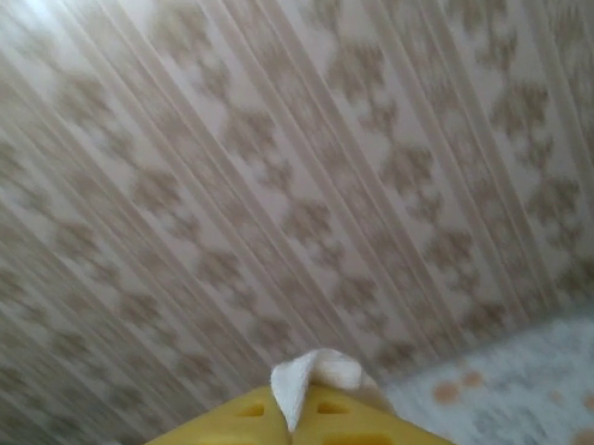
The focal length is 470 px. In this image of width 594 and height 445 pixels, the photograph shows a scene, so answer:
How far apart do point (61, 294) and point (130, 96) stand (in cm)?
31.7

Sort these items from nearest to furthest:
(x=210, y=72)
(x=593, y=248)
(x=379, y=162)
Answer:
(x=210, y=72) < (x=379, y=162) < (x=593, y=248)

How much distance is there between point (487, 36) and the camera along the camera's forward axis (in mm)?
506

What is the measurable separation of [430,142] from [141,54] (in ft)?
1.13

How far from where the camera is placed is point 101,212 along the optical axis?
597 millimetres

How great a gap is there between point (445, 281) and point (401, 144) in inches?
8.43

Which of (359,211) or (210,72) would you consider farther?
(359,211)

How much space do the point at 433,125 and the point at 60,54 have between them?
1.398 ft

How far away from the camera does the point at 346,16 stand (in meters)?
0.49

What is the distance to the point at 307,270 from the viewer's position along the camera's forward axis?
643mm

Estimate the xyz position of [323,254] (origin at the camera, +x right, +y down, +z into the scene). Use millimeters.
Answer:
(35, 44, 632)

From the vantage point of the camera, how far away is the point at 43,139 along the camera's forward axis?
1.803ft

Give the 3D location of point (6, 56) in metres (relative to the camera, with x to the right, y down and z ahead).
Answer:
(-0.319, -0.182, 0.503)

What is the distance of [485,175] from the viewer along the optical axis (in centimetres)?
58.2

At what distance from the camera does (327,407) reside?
0.265 feet

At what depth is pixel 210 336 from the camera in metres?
0.70

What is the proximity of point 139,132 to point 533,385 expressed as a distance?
1.887ft

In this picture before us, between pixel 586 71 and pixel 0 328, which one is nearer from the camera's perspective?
pixel 586 71

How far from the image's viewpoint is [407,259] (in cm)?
63.7

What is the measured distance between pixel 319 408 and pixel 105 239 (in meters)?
0.60

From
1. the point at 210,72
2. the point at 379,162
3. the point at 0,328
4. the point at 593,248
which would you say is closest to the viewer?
the point at 210,72

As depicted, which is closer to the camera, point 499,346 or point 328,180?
point 328,180

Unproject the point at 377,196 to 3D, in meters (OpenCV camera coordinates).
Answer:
(0.100, -0.033, 0.592)
